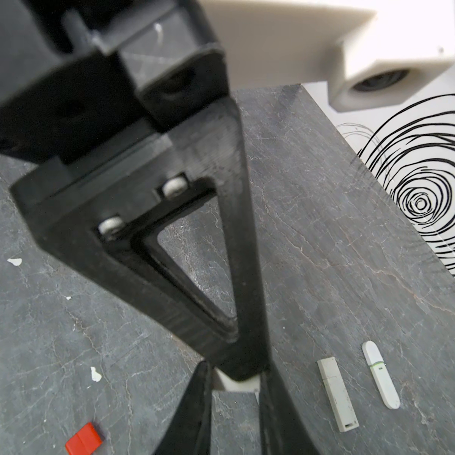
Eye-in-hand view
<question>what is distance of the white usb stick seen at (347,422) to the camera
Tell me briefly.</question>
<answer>It's 9.1 inches away.</answer>
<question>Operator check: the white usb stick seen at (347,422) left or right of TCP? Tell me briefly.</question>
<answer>That's right.</answer>
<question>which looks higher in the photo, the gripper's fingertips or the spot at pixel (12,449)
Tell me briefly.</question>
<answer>In the photo, the gripper's fingertips appear higher than the spot at pixel (12,449).</answer>
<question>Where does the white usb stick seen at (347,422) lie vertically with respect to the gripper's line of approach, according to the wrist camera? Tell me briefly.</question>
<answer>Target offset 6.4 inches down.</answer>
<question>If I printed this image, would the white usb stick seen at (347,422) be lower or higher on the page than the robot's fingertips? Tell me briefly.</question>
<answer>In the image, the white usb stick seen at (347,422) appears lower than the robot's fingertips.</answer>
